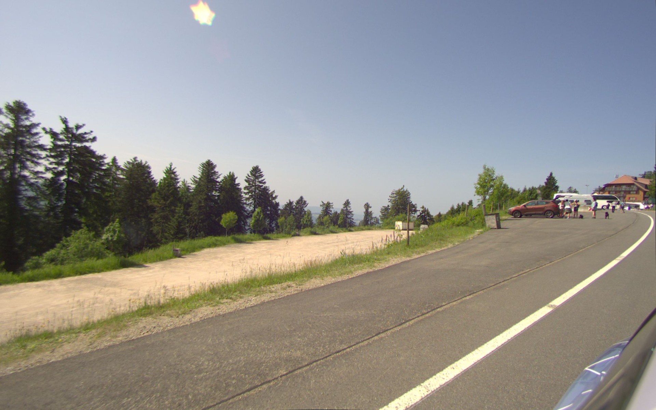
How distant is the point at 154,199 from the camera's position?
6840cm

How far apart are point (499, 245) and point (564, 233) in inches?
249

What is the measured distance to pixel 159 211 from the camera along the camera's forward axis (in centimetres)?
6670

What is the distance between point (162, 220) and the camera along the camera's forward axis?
65803mm

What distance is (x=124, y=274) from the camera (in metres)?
29.5

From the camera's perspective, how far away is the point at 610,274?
7.04m

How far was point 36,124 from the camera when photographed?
47.7 meters

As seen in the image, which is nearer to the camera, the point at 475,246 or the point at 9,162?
the point at 475,246

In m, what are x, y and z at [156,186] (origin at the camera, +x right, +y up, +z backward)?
(-39.43, 3.31, -79.89)

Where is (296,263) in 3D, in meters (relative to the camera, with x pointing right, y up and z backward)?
(-3.08, -6.84, -38.38)

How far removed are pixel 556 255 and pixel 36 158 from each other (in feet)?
198

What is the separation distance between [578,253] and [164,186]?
70.8 metres

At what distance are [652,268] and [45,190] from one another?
65298 mm

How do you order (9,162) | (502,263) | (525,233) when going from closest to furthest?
(502,263)
(525,233)
(9,162)

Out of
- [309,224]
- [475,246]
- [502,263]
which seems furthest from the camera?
[309,224]

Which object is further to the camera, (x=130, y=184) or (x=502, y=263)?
(x=130, y=184)

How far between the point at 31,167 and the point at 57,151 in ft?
24.7

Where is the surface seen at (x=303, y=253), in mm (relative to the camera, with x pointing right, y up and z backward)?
(-2809, -6919, -46988)

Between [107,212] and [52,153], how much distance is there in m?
20.0

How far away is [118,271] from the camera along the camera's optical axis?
1210 inches

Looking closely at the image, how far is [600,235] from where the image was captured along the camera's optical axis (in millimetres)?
14668

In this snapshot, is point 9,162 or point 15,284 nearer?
point 15,284

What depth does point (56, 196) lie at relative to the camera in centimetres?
4682
